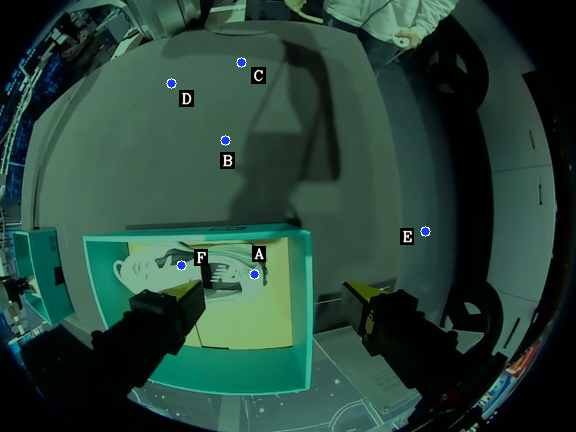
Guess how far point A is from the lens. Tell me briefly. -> Looks like 26.4 cm.
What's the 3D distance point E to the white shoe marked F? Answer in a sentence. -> It's about 57.0 cm.
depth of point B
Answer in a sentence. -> It's 35.1 cm away.
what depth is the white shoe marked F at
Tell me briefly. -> Close to 25.0 cm.
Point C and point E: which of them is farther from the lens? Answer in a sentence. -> My answer is point E.
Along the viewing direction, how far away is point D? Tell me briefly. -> 32.8 cm from the camera.
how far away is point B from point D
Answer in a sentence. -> The distance is about 24.2 cm.
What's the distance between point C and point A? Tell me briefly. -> Approximately 47.0 cm.
